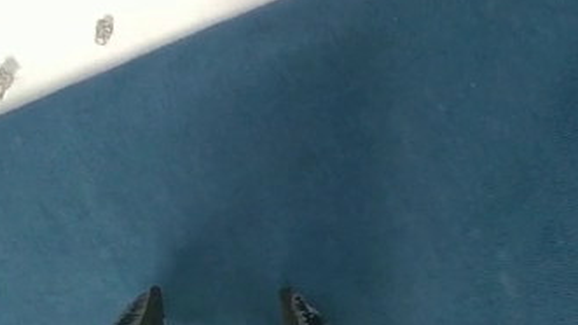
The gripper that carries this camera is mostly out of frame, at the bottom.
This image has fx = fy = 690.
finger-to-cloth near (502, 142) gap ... 6.8 cm
